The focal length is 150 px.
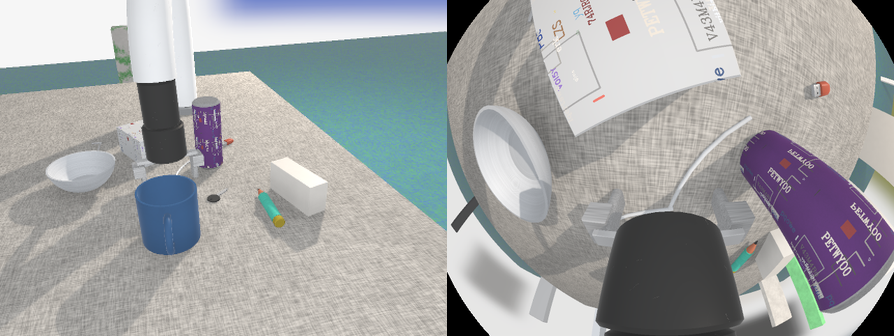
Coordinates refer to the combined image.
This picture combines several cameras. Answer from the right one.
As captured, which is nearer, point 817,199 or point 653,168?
point 817,199

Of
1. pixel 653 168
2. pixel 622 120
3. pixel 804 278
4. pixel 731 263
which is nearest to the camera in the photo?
pixel 622 120

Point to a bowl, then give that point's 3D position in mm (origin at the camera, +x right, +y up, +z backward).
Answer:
[513,162], at (-184, 7, -111)

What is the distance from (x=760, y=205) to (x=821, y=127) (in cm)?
12.2

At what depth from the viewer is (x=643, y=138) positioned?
0.115 metres

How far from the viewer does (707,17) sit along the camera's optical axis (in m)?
0.033

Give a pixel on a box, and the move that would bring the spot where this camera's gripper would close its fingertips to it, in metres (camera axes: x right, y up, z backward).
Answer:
(628,52), offset (-0.012, 0.066, 0.102)

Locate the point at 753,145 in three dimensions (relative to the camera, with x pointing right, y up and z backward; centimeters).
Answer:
(6.5, 1.7, -10.7)

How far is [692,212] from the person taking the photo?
6.20 inches

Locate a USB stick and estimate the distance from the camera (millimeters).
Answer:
(820, 89), 84 millimeters

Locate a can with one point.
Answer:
[814, 217]

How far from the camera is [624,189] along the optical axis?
0.139 metres

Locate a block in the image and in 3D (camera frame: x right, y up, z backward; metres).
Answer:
(774,254), at (0.163, -0.136, -0.175)

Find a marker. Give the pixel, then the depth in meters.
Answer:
(743, 257), 0.204 meters

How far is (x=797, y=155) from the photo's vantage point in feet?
0.232

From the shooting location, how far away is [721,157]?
12.6 cm

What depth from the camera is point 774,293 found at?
773 mm

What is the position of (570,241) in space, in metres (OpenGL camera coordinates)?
(-0.158, -0.116, -0.189)

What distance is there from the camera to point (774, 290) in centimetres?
80.3

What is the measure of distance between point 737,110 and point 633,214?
13.7 centimetres

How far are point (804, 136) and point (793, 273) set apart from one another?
1458mm

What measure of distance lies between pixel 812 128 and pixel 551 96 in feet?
0.837

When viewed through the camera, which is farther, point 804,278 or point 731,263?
point 804,278
